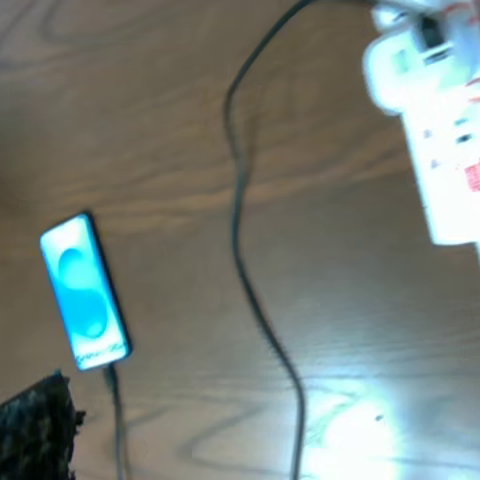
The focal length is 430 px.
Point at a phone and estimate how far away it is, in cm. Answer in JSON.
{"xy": [71, 251], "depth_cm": 46.3}
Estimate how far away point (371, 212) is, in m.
0.352
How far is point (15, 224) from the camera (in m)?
0.507
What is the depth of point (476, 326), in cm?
32.6
